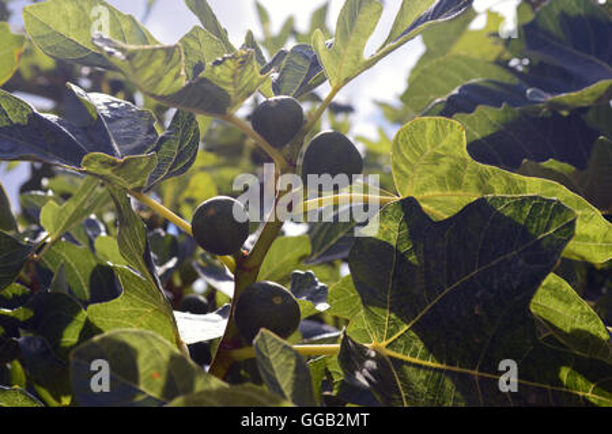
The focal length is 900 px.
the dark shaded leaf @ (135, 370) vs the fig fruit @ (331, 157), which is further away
The fig fruit
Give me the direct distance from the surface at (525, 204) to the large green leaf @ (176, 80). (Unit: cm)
21.7 centimetres
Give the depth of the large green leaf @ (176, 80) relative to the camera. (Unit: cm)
53.6 centimetres
